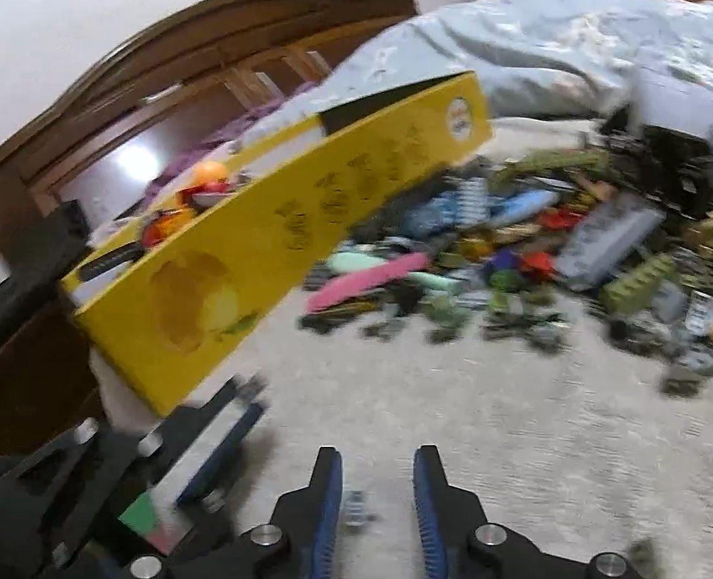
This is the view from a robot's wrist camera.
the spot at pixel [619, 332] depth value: 13.9 cm
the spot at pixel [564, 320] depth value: 15.9 cm
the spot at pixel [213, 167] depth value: 38.0 cm
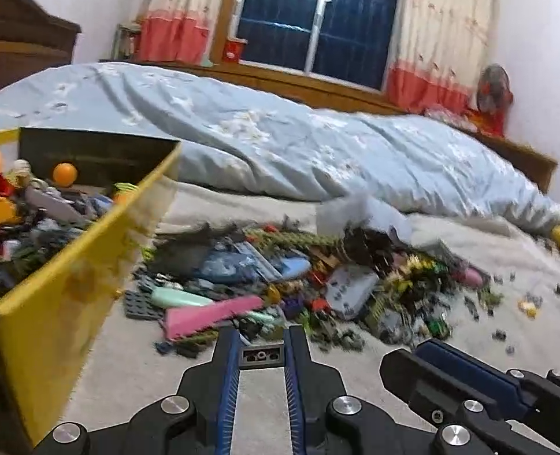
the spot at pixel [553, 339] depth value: 31.8 cm
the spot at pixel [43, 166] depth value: 51.4 cm
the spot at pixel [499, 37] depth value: 235.9 cm
